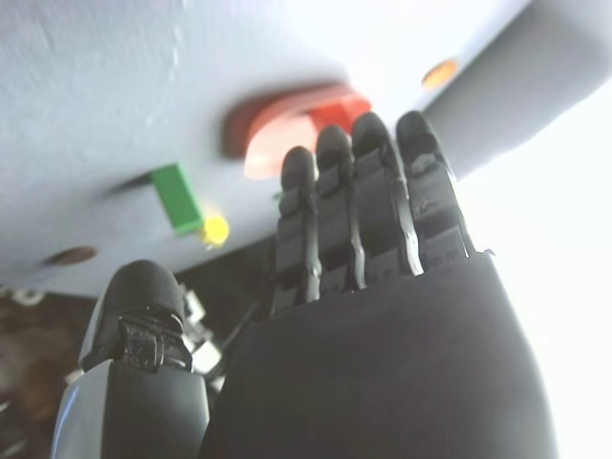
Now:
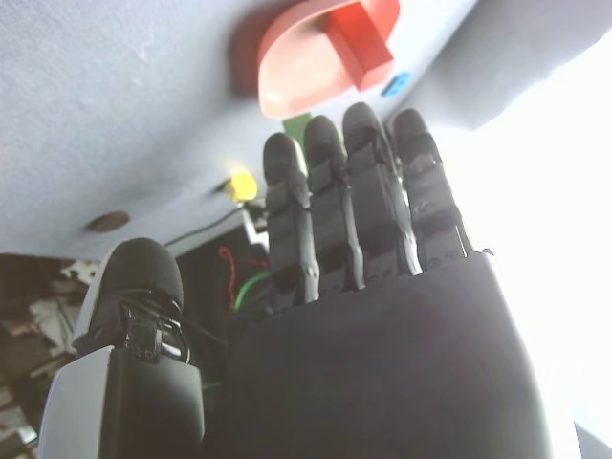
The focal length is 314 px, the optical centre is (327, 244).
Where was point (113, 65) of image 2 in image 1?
[119, 128]
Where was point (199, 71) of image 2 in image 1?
[195, 136]
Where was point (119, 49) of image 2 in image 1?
[128, 116]
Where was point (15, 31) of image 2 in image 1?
[42, 97]
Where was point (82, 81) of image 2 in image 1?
[88, 138]
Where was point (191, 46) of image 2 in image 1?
[192, 118]
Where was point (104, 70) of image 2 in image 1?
[111, 131]
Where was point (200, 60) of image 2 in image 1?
[197, 129]
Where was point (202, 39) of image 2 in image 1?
[203, 114]
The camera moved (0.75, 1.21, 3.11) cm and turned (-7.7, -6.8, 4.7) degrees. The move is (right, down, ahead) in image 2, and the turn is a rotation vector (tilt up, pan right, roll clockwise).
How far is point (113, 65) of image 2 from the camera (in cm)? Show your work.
In image 1: (119, 128)
Lens distortion: small
Corrected for the turn = (119, 128) rotated by (7.7, 6.8, -4.7) degrees = (149, 104)
Parallax in y = 104 - 65 = 39 px
Pixels from centre = 104 - 244 = -140 px
Depth = (focal length × move down - pixels from centre × move ahead) / parallax = (314 × 1.21 - (-140) × 3.11) / 39 = (379.94 - (-435.4)) / 39 = 815.34 / 39 = 20.9 cm
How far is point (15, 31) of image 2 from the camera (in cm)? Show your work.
In image 1: (42, 97)
Lens distortion: too large to triangulate
Estimated depth ≈ 15.2 cm
